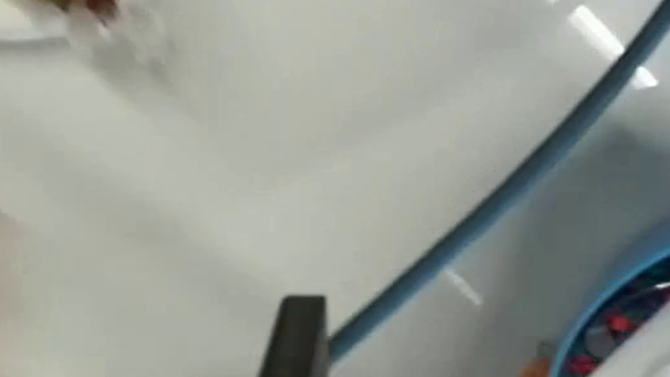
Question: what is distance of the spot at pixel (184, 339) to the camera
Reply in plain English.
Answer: I'd estimate 45 centimetres.

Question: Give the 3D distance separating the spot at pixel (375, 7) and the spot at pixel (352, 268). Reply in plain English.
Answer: ~12 centimetres

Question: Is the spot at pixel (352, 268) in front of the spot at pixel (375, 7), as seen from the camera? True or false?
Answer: False

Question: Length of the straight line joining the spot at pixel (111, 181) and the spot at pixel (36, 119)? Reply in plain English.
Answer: Somewhere around 4 centimetres.

